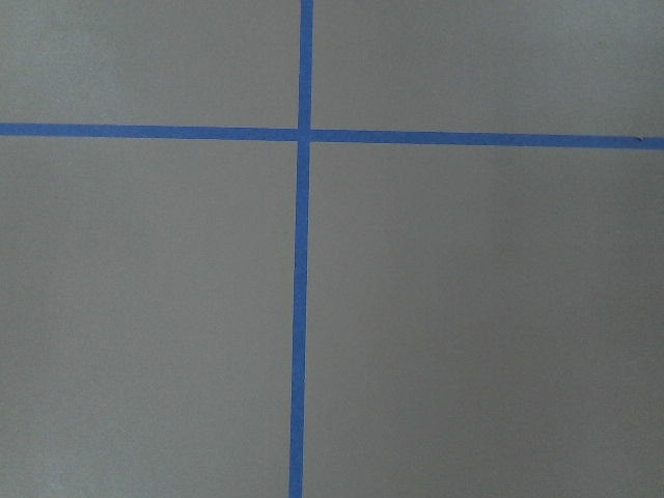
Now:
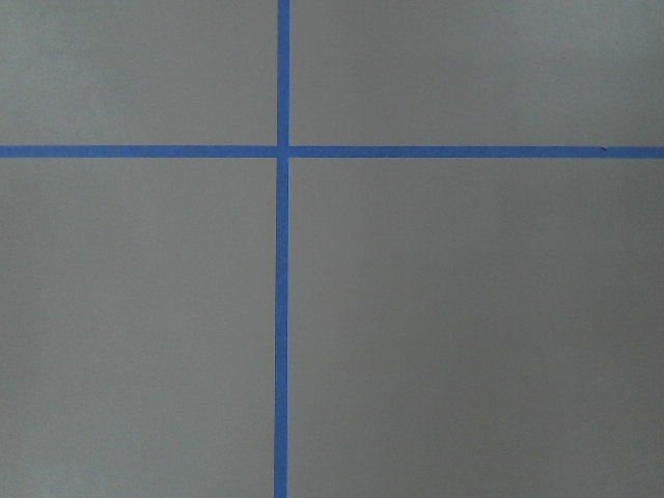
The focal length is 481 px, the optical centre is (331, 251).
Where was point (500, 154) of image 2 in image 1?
[530, 142]
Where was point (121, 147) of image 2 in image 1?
[136, 128]
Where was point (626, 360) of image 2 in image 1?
[655, 359]
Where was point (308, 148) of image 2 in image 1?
[331, 133]
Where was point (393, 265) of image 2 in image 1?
[416, 255]
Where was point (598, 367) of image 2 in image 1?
[626, 366]
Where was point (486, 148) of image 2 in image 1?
[515, 136]
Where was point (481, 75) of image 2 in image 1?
[513, 59]
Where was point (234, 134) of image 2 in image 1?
[254, 116]
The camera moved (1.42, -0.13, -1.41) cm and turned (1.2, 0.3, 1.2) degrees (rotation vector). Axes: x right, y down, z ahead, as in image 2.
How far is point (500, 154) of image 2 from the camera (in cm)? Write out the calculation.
Same point in image 1: (530, 142)
Lens distortion: small
With the camera's turn undone = (530, 142) rotated by (-1.2, -0.3, -1.2) degrees = (524, 149)
Shift in x = 524 - 500 = 24 px
Pixels from centre = 524 - 331 = 193 px
Depth = (focal length * move right - pixels from centre * move ahead) / shift = (481 * 1.42 - 193 * (-1.41)) / 24 = (683.02 - (-272.13)) / 24 = 955.15 / 24 = 39.8 cm
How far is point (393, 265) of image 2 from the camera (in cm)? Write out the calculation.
Same point in image 1: (416, 255)
Lens distortion: small
With the camera's turn undone = (416, 255) rotated by (-1.2, -0.3, -1.2) degrees = (414, 263)
Shift in x = 414 - 393 = 21 px
Pixels from centre = 414 - 331 = 83 px
Depth = (focal length * move right - pixels from centre * move ahead) / shift = (481 * 1.42 - 83 * (-1.41)) / 21 = (683.02 - (-117.03)) / 21 = 800.05 / 21 = 38.1 cm
